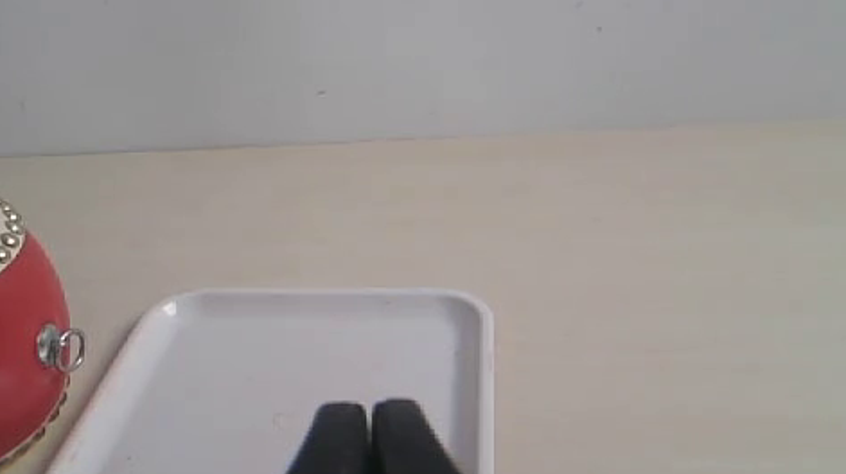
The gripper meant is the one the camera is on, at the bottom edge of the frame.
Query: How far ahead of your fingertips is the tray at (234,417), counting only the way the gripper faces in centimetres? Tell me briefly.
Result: Roughly 25.9 centimeters.
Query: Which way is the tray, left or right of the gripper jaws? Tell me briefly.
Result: The answer is left.
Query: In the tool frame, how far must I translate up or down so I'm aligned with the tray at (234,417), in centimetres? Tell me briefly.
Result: It's 16.3 centimeters down.
